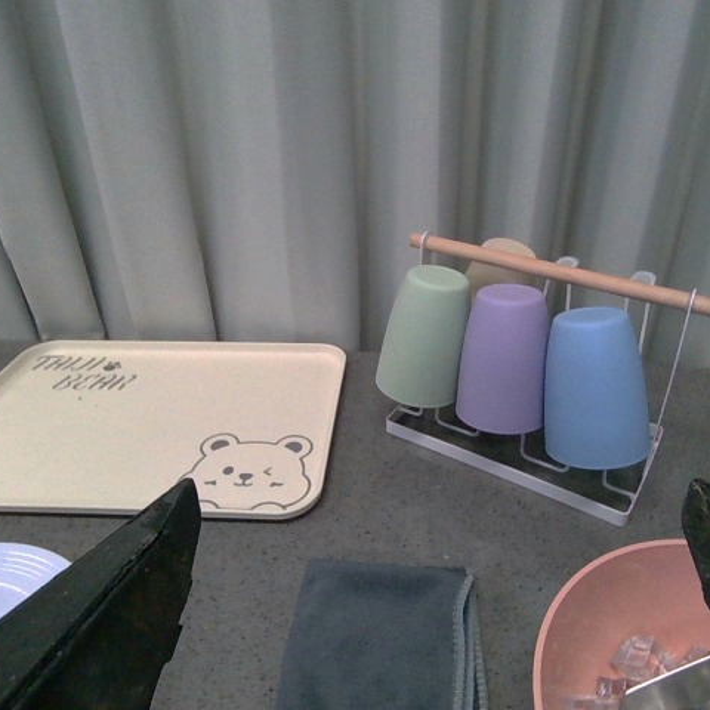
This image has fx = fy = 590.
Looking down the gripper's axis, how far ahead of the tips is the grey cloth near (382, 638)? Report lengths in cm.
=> 16.0 centimetres
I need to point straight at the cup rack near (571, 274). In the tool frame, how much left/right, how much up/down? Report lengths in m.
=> right: 0.141 metres / down: 0.104 metres
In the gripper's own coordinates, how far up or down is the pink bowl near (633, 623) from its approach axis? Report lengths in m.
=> down: 0.227 metres
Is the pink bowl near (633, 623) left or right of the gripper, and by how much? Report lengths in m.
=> right: 0.135 metres
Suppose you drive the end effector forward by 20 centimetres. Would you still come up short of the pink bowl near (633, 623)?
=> no
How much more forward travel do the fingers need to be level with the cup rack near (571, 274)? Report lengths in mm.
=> 365 millimetres
